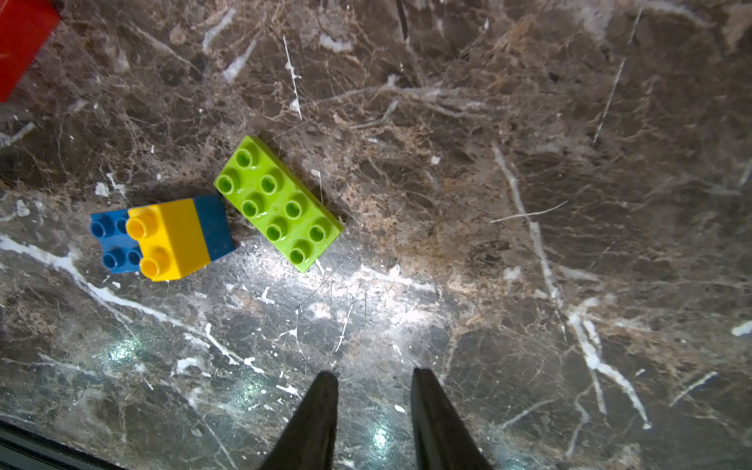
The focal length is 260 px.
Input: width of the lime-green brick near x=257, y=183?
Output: Approximately 3.3 centimetres
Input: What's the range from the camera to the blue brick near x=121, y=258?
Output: Approximately 14.1 centimetres
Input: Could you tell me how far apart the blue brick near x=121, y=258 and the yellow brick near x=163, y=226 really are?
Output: Approximately 5.5 centimetres
